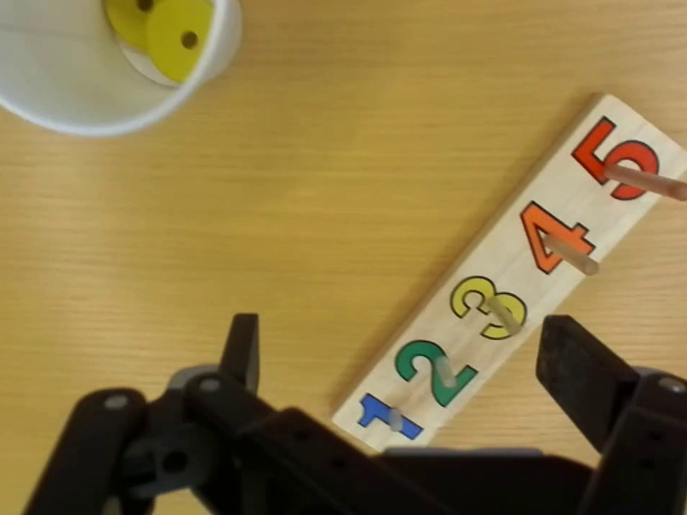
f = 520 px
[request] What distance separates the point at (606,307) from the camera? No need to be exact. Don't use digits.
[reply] two hundred eighty-nine millimetres
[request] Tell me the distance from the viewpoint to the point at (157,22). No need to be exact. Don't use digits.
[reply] two hundred thirty-four millimetres
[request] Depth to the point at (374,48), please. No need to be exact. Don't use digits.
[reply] two hundred forty-nine millimetres
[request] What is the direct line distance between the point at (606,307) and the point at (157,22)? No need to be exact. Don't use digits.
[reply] two hundred sixty-six millimetres
